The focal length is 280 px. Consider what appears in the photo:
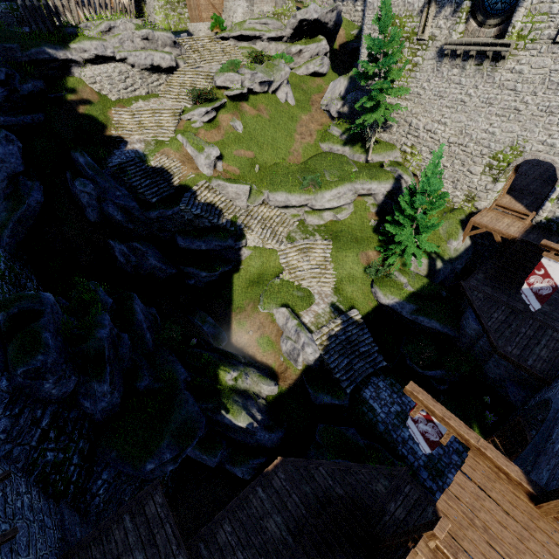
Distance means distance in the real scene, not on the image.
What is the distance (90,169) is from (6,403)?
48.9 feet

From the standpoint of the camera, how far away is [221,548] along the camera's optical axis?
10188 mm

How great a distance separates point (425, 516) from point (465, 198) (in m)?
21.9

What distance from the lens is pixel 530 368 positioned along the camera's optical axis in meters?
14.5

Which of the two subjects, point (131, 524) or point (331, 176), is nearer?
point (131, 524)

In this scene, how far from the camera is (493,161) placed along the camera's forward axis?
20500 mm

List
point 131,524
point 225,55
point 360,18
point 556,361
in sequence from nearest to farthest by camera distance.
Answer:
point 131,524, point 556,361, point 225,55, point 360,18

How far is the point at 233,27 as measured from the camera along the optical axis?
2858 centimetres

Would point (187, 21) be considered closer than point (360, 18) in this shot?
Yes

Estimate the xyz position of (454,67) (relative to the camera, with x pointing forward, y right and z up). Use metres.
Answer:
(19.78, 12.39, 14.99)

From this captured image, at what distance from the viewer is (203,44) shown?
2827 centimetres

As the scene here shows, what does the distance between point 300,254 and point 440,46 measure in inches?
697

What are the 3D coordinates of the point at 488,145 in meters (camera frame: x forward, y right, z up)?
(20.31, 15.20, 9.74)

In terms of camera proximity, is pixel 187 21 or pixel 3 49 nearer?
pixel 3 49

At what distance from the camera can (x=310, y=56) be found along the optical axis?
98.3 feet

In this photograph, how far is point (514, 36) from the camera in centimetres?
1678

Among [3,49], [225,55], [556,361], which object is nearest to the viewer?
[556,361]

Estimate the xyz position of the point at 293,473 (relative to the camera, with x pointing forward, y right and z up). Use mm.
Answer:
(11727, 568, -8154)

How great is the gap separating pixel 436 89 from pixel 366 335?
63.5 ft

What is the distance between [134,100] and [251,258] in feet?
57.5

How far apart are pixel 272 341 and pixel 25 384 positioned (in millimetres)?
12695

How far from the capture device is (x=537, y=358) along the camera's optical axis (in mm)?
14891

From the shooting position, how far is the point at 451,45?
62.4ft
